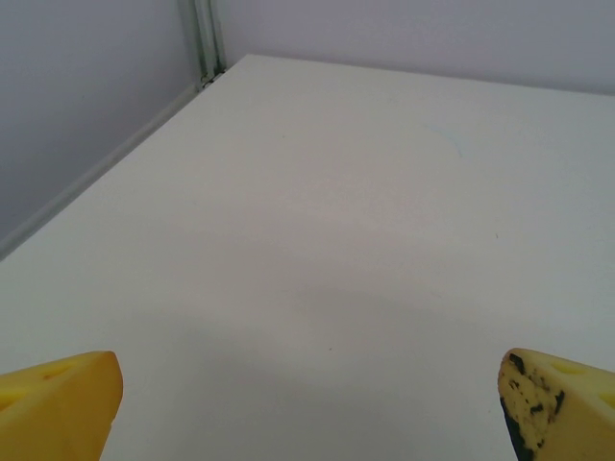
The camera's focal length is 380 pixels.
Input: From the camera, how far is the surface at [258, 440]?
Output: Roughly 158 mm.
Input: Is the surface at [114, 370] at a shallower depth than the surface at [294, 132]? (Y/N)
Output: Y.
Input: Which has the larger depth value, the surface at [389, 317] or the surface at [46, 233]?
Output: The surface at [46, 233].
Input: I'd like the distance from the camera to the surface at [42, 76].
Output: Roughly 289 mm.
